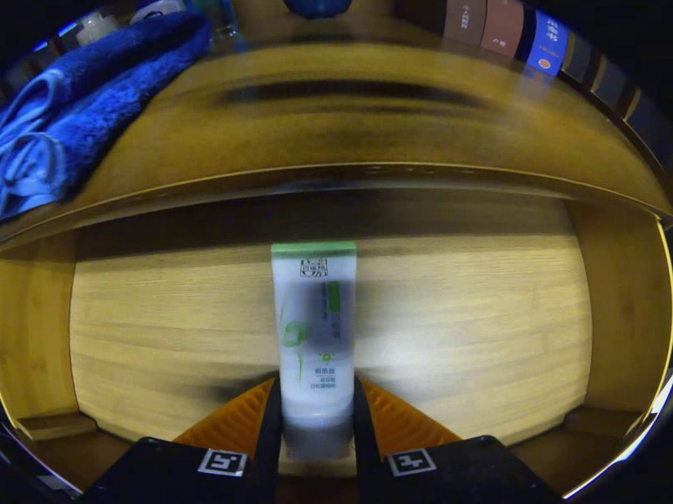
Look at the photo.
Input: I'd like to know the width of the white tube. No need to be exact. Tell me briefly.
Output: Roughly 3 cm.
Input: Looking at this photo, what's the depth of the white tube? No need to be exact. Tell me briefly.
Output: Approximately 12 cm.
